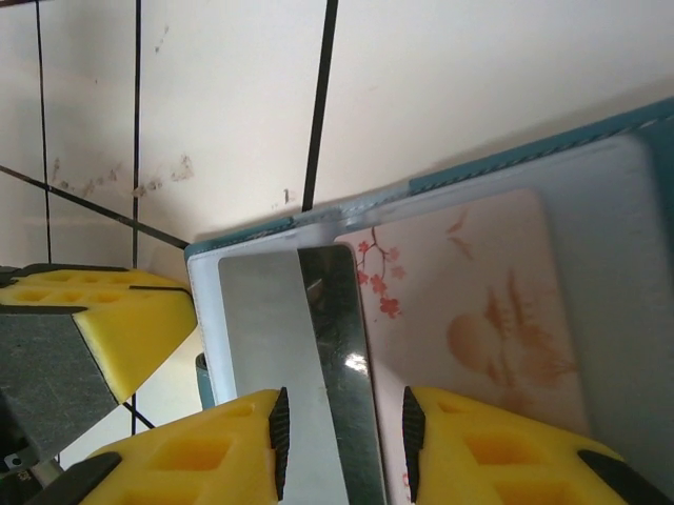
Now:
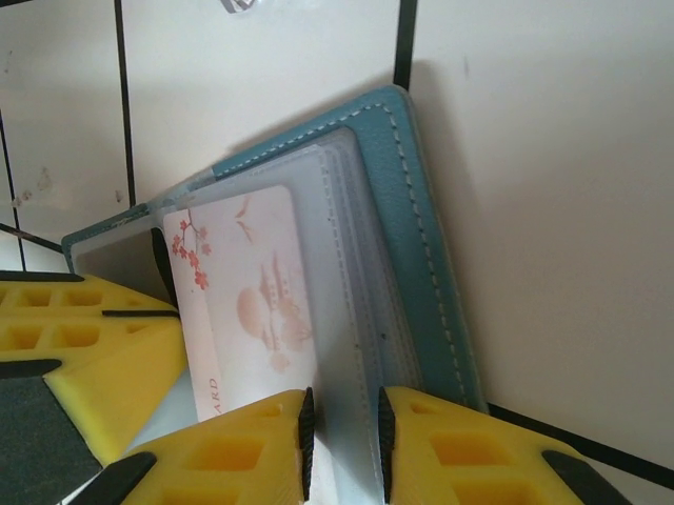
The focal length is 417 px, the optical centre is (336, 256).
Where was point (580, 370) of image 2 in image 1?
out of view
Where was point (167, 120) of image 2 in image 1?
[385, 114]
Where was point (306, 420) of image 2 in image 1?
on the gripper
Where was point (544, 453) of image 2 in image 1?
on the gripper
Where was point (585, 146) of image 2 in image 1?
out of view
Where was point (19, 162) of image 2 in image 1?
[152, 148]
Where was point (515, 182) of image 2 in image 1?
out of view
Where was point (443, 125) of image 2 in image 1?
out of view
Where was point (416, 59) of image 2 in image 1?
out of view
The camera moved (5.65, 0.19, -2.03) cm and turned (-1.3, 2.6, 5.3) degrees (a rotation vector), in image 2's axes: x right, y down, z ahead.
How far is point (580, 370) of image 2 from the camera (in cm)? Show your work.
Same point in image 1: out of view, so can't triangulate
Depth by eye ≈ 7.9 cm
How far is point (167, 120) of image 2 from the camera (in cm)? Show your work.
Same point in image 1: (385, 114)
Lens distortion: small
With the camera's turn undone = (385, 114) rotated by (1.3, -2.6, -5.3) degrees = (352, 101)
Shift in x = 352 - 167 = 185 px
Pixels from centre = 352 - 336 = 16 px
Depth = (focal length × move right - pixels from centre × move ahead) / shift = (417 × 5.65 - 16 × (-2.03)) / 185 = (2356.05 - (-32.48)) / 185 = 2388.53 / 185 = 12.9 cm
